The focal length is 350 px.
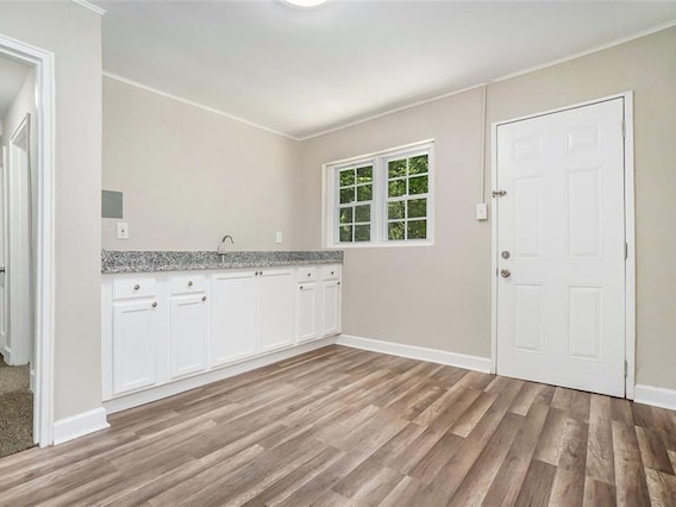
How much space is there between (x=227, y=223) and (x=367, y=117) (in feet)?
6.10

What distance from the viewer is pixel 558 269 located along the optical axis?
267 centimetres

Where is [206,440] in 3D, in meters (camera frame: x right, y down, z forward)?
(-0.70, 1.00, 1.83)

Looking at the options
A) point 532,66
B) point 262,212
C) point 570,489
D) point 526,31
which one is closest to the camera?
point 570,489

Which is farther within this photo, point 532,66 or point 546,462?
point 532,66

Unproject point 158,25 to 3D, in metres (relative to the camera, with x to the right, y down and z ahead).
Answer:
(-1.14, -1.45, 2.17)

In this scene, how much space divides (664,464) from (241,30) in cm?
331

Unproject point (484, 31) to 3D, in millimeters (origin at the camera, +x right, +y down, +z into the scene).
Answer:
(954, -1445, 2275)

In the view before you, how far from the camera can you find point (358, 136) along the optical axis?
12.6 ft

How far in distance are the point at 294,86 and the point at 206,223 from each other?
60.3 inches

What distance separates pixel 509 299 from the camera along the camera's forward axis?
2.86m

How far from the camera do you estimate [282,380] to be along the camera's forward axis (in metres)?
2.76

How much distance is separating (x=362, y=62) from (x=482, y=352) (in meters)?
2.55

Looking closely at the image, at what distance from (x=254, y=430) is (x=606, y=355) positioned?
244cm

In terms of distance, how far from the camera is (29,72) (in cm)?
253

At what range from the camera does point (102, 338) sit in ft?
6.68

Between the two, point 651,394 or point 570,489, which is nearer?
point 570,489

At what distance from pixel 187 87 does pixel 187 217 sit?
1.13m

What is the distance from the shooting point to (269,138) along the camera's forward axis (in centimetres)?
403

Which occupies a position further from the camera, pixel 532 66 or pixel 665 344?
pixel 532 66

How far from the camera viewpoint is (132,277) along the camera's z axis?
2166mm

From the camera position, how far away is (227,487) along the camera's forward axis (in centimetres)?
146

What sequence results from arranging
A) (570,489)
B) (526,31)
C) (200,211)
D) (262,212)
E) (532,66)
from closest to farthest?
(570,489), (526,31), (532,66), (200,211), (262,212)
